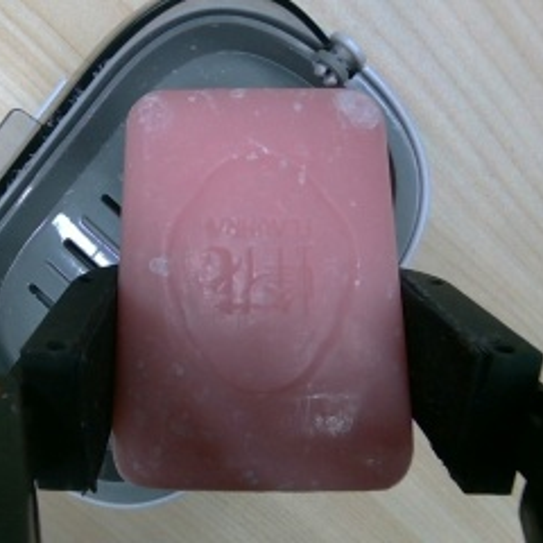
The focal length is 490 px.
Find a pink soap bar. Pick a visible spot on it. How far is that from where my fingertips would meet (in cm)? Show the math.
Where the fingertips would meet: pixel (250, 299), depth ≈ 11.2 cm
Pink soap bar: pixel (263, 390), depth ≈ 8.4 cm
Forward = object depth - fingertip depth = 8.4 - 11.2 = -2.8 cm
Right of the fingertips ≈ 0.0 cm
Down from the fingertips ≈ 1.4 cm
Straight-line distance = sqrt(forward^2 + right^2 + down^2) = sqrt((-2.8)^2 + 0.0^2 + 1.4^2) = 3.1 cm
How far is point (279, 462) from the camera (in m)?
0.083
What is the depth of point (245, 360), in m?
0.084
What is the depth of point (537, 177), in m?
0.167
